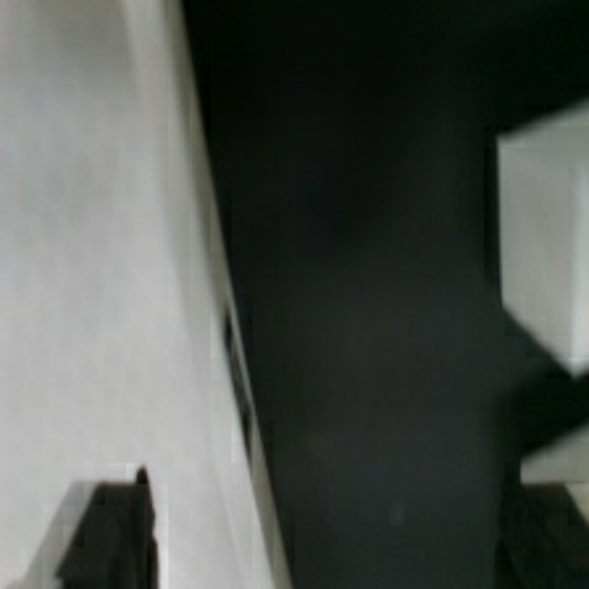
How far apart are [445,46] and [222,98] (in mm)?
61

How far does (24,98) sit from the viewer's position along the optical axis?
98mm

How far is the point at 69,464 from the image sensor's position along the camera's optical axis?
0.12m

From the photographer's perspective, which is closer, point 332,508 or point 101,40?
point 101,40

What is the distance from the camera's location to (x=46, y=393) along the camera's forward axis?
112 mm

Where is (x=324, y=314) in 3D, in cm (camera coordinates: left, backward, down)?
(-0.8, -12.2, 0.4)

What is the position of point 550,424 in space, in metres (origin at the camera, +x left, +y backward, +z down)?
(-0.086, -0.142, 0.026)

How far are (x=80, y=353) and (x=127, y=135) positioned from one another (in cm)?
3.6

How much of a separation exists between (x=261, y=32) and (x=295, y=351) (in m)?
0.05

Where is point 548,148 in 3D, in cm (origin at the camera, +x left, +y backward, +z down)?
(-6.7, -11.2, -2.1)

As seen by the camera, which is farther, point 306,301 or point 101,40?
point 306,301

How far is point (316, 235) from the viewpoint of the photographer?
4.61 inches

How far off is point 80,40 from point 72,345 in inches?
1.73

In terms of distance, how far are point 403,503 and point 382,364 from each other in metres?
0.03

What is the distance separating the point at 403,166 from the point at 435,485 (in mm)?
62

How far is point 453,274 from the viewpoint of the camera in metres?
0.13

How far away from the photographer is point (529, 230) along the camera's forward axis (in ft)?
0.37

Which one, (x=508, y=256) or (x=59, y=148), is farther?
(x=508, y=256)

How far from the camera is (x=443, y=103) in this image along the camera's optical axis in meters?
0.12

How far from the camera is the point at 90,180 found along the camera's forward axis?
0.340ft

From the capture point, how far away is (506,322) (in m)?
0.13
